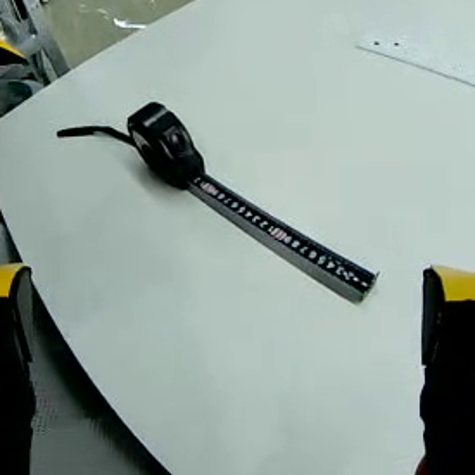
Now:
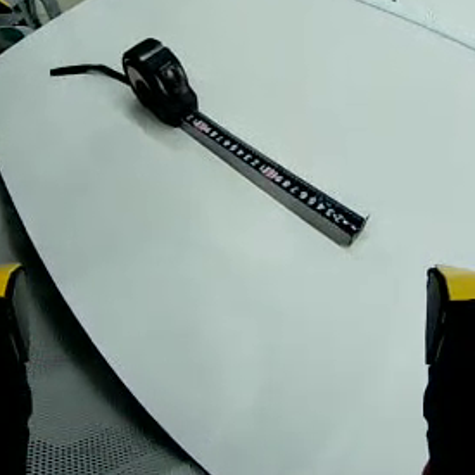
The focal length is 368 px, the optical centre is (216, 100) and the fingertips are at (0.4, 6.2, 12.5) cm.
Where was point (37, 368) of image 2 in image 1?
[47, 421]
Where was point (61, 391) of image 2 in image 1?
[73, 444]
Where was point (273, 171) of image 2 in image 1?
[282, 232]
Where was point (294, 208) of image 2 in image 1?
[304, 267]
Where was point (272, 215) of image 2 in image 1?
[281, 274]
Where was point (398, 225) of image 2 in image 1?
[407, 275]
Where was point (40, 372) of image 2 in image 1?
[51, 423]
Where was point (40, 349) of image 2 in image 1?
[51, 401]
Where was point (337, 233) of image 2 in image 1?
[347, 290]
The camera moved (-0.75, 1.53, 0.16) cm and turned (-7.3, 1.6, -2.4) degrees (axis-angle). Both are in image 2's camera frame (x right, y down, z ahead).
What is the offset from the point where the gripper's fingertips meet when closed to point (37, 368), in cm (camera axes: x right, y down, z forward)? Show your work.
In image 1: (47, 421)
Lens distortion: too large to triangulate
Estimated depth ≈ 21.3 cm
Right of the camera ≈ -14.6 cm
Down from the camera ≈ 21.9 cm
From the fingertips = (right, down, depth) - fingertips = (-14.6, 21.9, 21.3) - (0.4, 6.2, 12.5) = (-15.0, 15.7, 8.8) cm
If I closed now, would that point be between the fingertips? no
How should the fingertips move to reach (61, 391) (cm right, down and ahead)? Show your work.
In image 1: (73, 444)
Lens distortion: too large to triangulate
Estimated depth ≈ 20.5 cm
Right of the camera ≈ -12.4 cm
Down from the camera ≈ 23.3 cm
From the fingertips = (right, down, depth) - fingertips = (-12.4, 23.3, 20.5) - (0.4, 6.2, 12.5) = (-12.8, 17.1, 8.0) cm
If I closed now, would that point be between the fingertips? no
